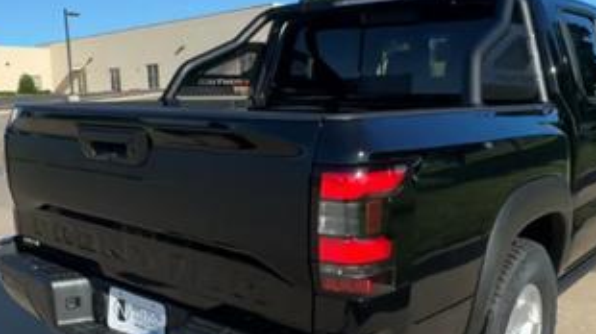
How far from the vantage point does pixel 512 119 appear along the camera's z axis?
2.66 metres

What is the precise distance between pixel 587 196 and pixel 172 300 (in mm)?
2072

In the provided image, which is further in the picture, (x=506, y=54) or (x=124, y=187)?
(x=506, y=54)

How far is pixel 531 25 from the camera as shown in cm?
316

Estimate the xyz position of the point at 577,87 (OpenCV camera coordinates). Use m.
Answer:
(1.33, -0.38, 3.30)

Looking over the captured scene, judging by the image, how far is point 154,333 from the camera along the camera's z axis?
8.09 feet

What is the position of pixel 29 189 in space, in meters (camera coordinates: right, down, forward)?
(-1.15, 0.10, 3.12)

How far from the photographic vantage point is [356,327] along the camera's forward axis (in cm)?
199

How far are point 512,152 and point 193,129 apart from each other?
116cm

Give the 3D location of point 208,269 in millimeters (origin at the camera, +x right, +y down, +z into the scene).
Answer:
(-286, 333, 2276)

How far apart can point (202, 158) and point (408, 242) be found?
0.69 metres

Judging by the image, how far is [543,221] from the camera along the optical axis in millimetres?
3001

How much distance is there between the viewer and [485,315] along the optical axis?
2.44 meters

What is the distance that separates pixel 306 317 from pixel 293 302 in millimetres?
61

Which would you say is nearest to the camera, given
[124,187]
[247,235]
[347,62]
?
[247,235]

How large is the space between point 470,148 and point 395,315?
648mm

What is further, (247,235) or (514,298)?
(514,298)

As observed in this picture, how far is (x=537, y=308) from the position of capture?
288 centimetres

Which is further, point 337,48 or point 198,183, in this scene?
point 337,48

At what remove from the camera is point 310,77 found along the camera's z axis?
12.7 ft

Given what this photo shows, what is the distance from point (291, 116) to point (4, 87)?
3166 inches

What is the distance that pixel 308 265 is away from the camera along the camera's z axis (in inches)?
78.7

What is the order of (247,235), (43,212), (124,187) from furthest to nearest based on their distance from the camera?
(43,212), (124,187), (247,235)
